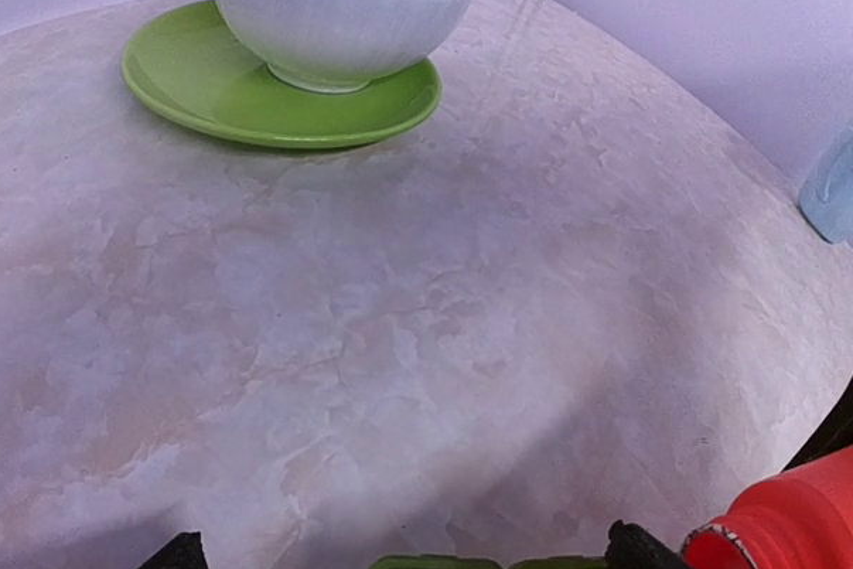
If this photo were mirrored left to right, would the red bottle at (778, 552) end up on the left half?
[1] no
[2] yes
[2]
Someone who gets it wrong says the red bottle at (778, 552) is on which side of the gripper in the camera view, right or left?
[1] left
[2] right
[1]
